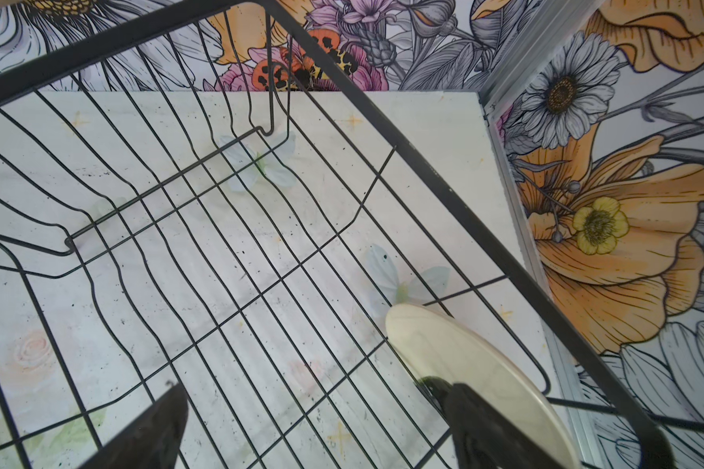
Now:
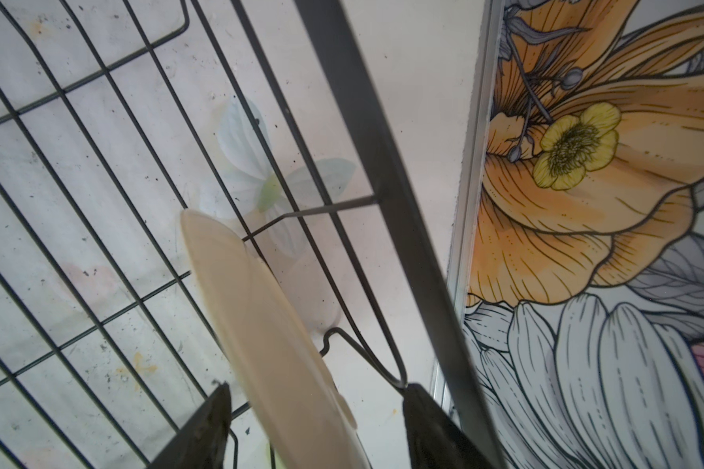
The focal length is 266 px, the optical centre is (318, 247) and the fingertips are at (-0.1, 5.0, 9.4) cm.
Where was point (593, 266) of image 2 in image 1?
[661, 300]
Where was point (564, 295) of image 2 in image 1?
[653, 329]
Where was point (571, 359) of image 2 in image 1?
[691, 382]
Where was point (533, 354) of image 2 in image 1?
[659, 390]
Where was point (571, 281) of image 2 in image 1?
[652, 317]
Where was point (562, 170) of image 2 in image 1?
[599, 240]
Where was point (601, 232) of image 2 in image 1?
[651, 275]
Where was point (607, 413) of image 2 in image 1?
out of view
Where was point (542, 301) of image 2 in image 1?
[638, 339]
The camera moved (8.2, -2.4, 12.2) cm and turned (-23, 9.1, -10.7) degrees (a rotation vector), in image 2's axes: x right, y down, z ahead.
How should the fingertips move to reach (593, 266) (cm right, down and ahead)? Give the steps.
Same point in image 1: (661, 300)
Lens distortion: small, but non-square pixels can throw off triangulation
Estimated depth ≈ 19.9 cm
Right of the camera ≈ 20.7 cm
Down from the camera ≈ 1.2 cm
From the fingertips = (right, down, depth) − fingertips = (20.7, 1.2, 19.9) − (-0.1, 5.0, 9.4) = (20.8, -3.8, 10.5) cm
Between the fingers? no
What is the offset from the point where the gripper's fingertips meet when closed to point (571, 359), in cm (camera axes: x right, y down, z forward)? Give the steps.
Same point in image 1: (691, 382)
Lens distortion: small
Corrected for the turn = (691, 382) rotated by (23, -9.1, 10.7) degrees = (540, 299)
Parallax in y = 299 − 359 = -60 px
Pixels from centre = 299 − 247 = 52 px
Depth = (focal length × move down − pixels from centre × move ahead) / parallax = (266 × (-2.4) − 52 × 12.2) / (-60) = (-638.4 − 634.4) / (-60) = -1272.8 / (-60) = 21.2 cm
Right of the camera ≈ 20.3 cm
Down from the camera ≈ 8.3 cm
From the fingertips = (right, down, depth) − fingertips = (20.3, 8.3, 21.2) − (-0.1, 5.0, 9.4) = (20.4, 3.3, 11.8) cm
Between the fingers? no
